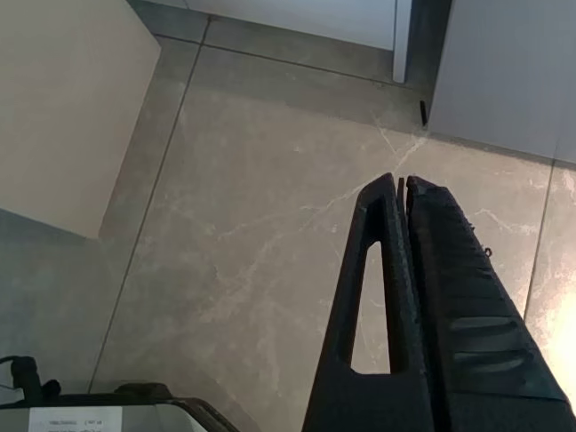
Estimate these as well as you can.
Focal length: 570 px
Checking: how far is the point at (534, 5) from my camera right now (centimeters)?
approximately 48.6 centimeters
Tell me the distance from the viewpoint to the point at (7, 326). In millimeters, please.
approximately 898 millimeters
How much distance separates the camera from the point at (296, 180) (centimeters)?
approximately 86.6 centimeters
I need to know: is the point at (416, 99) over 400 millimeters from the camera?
yes
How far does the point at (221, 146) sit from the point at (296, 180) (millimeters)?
approximately 127 millimeters
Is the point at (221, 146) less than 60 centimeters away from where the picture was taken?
no
